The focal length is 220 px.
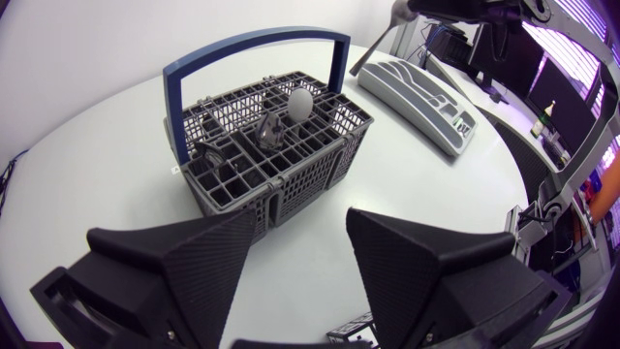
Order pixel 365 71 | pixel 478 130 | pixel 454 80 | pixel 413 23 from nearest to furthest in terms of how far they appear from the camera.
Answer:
pixel 365 71, pixel 478 130, pixel 413 23, pixel 454 80

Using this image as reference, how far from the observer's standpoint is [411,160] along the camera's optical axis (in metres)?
0.41

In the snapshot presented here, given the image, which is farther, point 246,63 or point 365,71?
point 246,63

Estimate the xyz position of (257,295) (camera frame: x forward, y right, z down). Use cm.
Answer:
(21.5, -5.0, 15.8)

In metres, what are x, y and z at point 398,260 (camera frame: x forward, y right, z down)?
(0.057, 0.030, 0.031)

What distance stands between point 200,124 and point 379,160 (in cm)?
31.0

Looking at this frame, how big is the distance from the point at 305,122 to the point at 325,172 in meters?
0.06

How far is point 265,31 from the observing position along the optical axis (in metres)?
0.16

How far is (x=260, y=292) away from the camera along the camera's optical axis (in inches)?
8.60

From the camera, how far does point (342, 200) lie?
0.32 m

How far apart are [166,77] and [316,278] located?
259 mm

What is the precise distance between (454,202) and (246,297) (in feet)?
1.29

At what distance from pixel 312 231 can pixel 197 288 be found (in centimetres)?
24.3

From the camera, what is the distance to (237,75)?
1.742 feet

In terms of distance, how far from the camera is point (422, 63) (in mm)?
1238

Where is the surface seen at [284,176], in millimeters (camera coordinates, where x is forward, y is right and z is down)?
(185, -14, 16)

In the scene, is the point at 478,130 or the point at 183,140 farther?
the point at 478,130

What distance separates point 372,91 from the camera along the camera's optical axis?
549mm

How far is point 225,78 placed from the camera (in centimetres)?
51.3

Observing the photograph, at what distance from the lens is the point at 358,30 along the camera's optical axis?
951 millimetres

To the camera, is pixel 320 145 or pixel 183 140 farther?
pixel 320 145

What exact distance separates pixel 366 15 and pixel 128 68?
3.434 ft

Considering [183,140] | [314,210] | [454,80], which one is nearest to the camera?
[183,140]
